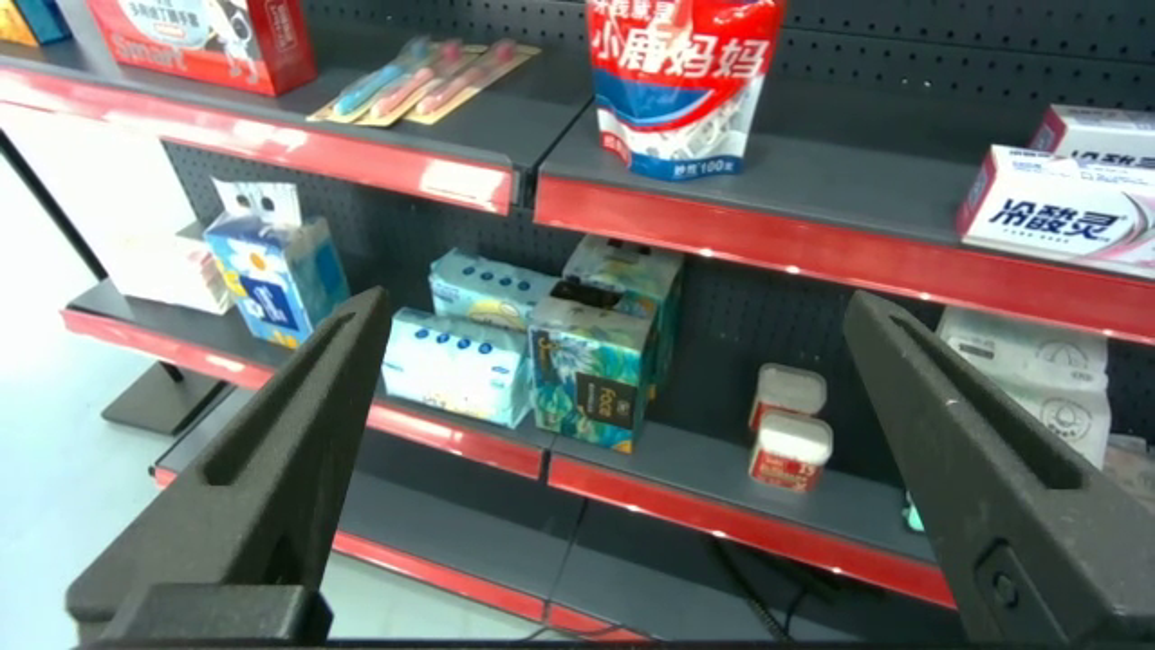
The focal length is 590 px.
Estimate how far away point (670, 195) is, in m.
0.471
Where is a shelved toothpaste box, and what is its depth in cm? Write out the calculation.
Position in the image: (275, 251)
Opposite edges: (224, 278), (327, 231)
Apparent span = √((327 − 224)² + (278 − 231)²) = 113 px
Real span ≈ 16.5 cm
Depth = focal length × real span ÷ apparent span = 590 × 16.5 ÷ 113 = 86.2 cm
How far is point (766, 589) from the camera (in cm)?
107.9
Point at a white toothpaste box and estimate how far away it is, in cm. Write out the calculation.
Position in the image: (1056, 208)
Opposite edges: (1053, 258), (1071, 159)
Apparent span = √((1071 − 1053)² + (258 − 159)²) = 101 px
Real span ≈ 6.6 cm
Depth = focal length × real span ÷ apparent span = 590 × 6.6 ÷ 101 = 38.6 cm
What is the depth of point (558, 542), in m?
1.204
